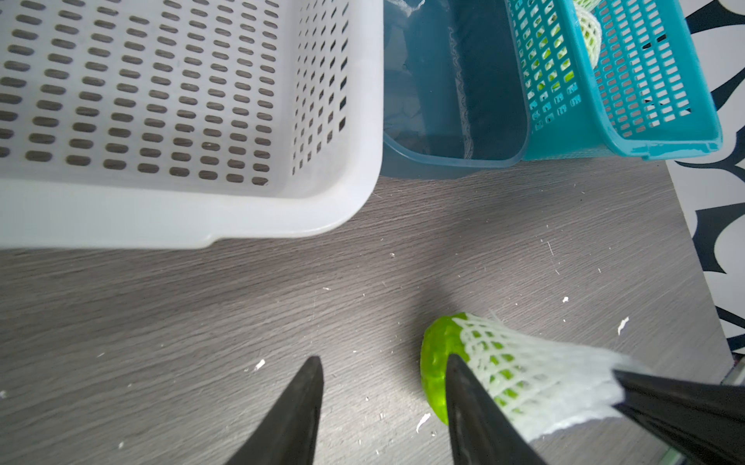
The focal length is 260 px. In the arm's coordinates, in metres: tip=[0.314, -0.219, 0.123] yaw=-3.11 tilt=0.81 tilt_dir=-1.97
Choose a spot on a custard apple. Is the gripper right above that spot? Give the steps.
Custard apple: pixel (438, 354)
Going straight down, the gripper lands at: (320, 333)
Offset right in the image ≈ 0.073 m
Offset up in the image ≈ -0.011 m
Image right, in the arm's axes = (cos(yaw), sin(yaw)) = (cos(-3.11), sin(-3.11)) = (-1.000, -0.032)
Image up, in the arm's axes = (-sin(yaw), cos(yaw)) = (0.032, -1.000)
Move = offset right × image right + offset up × image up = 0.073 × (-1.000, -0.032) + (-0.011) × (0.032, -1.000) = (-0.073, 0.009) m
New position = tip + move = (0.314, -0.219) + (-0.073, 0.009) = (0.241, -0.210) m
Distance to move = √((-0.073)² + 0.009²) = 0.074 m
Lined up (within 0.02 m)? 0.074 ≥ 0.02, so no
